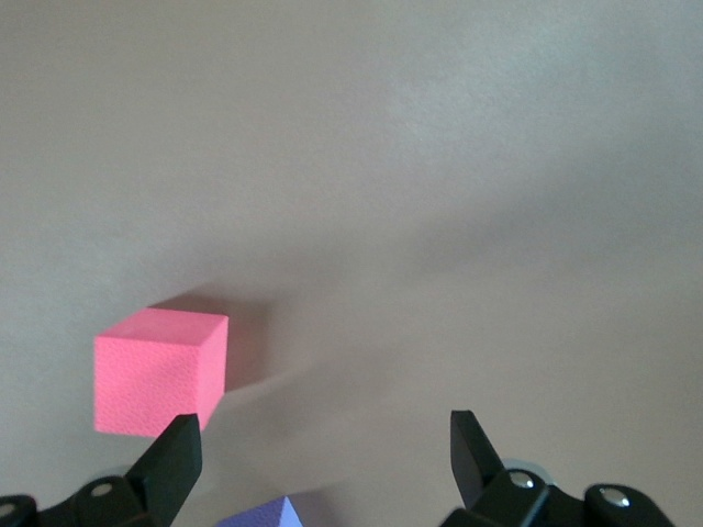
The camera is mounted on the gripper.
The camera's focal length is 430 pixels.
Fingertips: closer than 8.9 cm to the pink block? no
